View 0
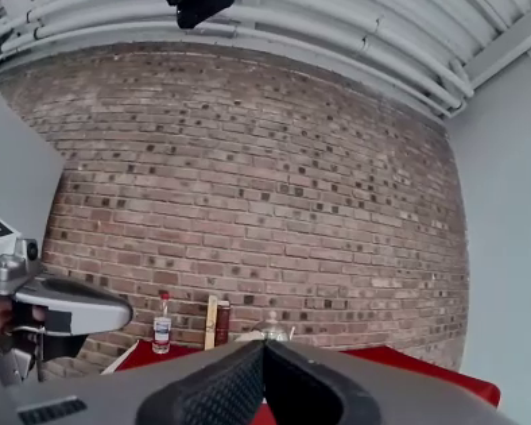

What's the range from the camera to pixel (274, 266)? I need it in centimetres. 87 centimetres
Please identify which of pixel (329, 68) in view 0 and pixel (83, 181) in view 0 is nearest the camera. pixel (83, 181) in view 0
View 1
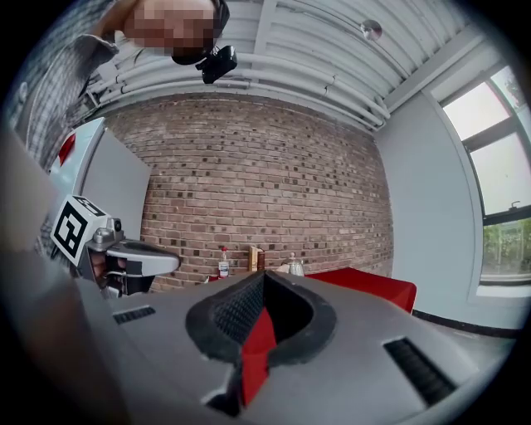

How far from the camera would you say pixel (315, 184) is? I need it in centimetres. 106 centimetres
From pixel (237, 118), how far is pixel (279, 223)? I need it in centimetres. 103 centimetres
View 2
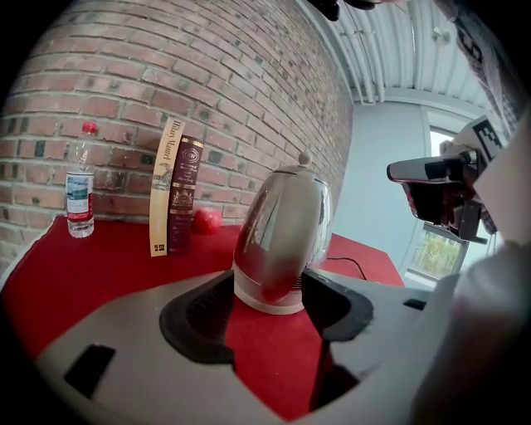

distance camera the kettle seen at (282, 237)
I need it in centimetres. 10 centimetres
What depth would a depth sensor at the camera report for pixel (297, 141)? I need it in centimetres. 64 centimetres
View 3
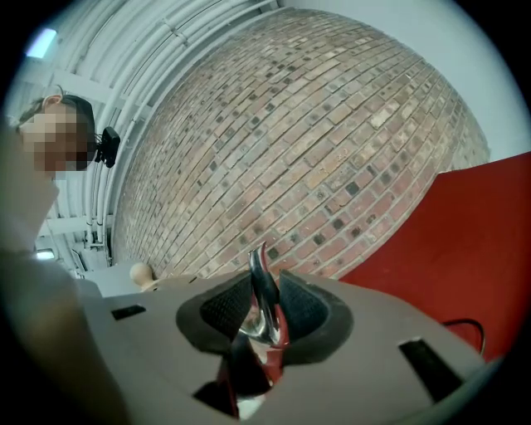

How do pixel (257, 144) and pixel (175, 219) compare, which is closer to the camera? pixel (257, 144)
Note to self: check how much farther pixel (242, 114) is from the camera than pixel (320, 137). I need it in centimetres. 9 centimetres
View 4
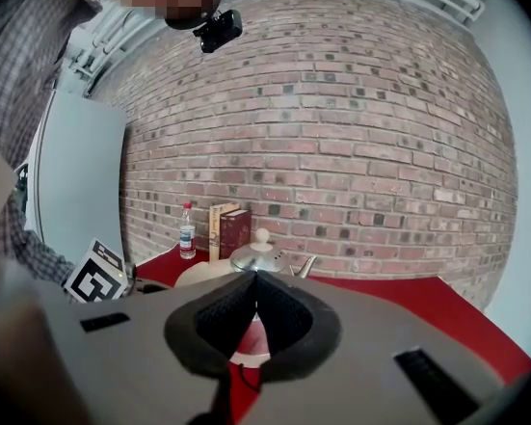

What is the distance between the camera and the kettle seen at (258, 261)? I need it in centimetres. 22 centimetres
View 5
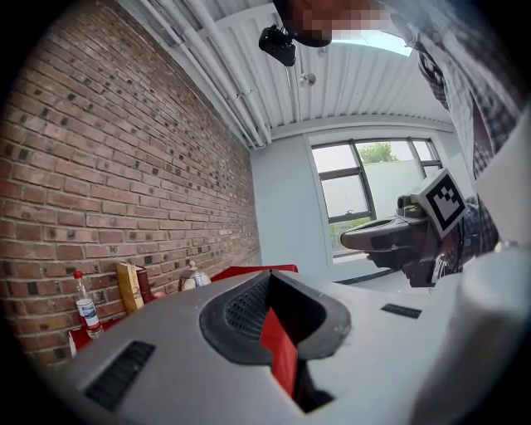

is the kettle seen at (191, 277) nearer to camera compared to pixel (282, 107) yes
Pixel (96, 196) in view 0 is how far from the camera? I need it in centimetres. 79 centimetres
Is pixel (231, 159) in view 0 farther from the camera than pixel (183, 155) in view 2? yes
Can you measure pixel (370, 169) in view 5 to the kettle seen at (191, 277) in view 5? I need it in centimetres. 298 centimetres
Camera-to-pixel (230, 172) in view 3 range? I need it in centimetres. 52 centimetres
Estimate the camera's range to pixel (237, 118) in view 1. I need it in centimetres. 101 centimetres
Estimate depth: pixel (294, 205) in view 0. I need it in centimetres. 97 centimetres
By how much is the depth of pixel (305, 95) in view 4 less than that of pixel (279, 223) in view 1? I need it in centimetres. 50 centimetres
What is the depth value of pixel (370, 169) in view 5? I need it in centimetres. 200 centimetres
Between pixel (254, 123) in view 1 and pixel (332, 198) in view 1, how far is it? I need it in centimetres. 101 centimetres
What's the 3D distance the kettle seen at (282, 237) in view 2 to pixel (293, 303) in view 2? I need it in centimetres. 11 centimetres
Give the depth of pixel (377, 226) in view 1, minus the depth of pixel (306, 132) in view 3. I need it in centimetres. 74 centimetres
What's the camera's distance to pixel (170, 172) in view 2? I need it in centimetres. 17 centimetres
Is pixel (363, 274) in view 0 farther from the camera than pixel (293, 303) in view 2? yes
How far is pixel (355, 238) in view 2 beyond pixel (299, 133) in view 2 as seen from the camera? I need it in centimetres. 80 centimetres
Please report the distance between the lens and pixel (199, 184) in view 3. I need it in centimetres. 57 centimetres
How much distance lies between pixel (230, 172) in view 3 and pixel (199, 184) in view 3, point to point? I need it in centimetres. 19 centimetres
